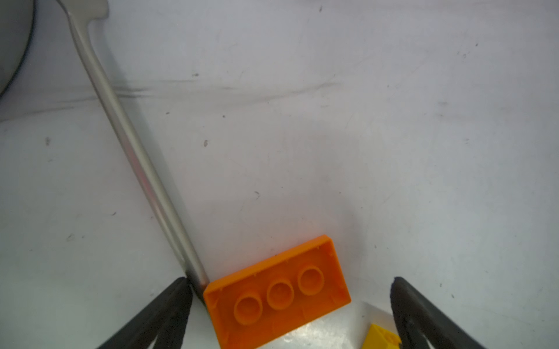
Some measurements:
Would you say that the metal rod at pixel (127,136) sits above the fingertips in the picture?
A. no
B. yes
B.
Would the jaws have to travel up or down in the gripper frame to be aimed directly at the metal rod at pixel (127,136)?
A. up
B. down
A.
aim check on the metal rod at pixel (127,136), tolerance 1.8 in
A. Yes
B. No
B.
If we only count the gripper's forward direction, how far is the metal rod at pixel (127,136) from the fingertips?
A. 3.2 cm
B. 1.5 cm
A.
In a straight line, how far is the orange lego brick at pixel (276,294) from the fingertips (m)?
0.007 m
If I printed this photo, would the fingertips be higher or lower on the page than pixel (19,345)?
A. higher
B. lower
A.
